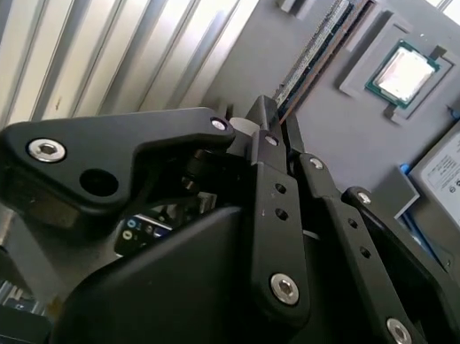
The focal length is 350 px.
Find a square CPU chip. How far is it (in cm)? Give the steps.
Pixel: (404, 72)
Opposite edges: (385, 98), (420, 53)
Span in pixels = √((420 - 385)² + (98 - 53)²) = 57 px
Actual span ≈ 3.7 cm
Distance = focal length × actual span / span in pixels = 350 × 3.7 / 57 = 22.7 cm
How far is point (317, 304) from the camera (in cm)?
7.1
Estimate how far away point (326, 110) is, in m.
0.26
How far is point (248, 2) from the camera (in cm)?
22.1
